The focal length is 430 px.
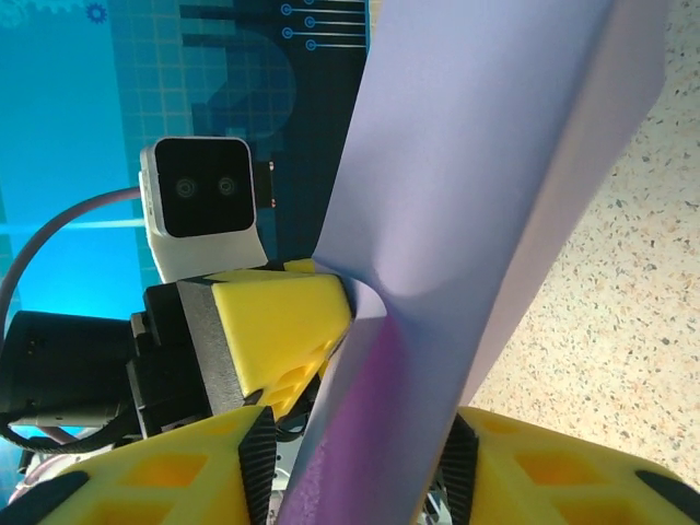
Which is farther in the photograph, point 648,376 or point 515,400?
point 515,400

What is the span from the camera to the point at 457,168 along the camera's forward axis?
83 millimetres

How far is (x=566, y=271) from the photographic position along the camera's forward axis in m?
0.275

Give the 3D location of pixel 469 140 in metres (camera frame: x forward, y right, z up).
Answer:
(0.082, 0.023, 0.024)

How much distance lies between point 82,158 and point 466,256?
76.0 cm

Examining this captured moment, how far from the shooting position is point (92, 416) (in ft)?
0.672

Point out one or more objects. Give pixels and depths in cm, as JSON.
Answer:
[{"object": "sheet", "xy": [493, 163], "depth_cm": 7.8}]

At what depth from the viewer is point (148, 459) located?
0.068 m

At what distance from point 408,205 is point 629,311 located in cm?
19.5

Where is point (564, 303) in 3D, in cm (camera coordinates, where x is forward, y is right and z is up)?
(27.7, 13.9, -2.4)

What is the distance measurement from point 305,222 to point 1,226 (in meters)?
0.464

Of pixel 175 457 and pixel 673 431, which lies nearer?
pixel 175 457

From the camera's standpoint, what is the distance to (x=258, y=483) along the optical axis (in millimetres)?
80

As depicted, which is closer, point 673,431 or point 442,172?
point 442,172

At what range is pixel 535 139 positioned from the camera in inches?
2.87

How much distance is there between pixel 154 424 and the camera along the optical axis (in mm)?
157

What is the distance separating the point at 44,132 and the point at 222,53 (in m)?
0.302

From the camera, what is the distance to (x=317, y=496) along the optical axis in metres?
0.094
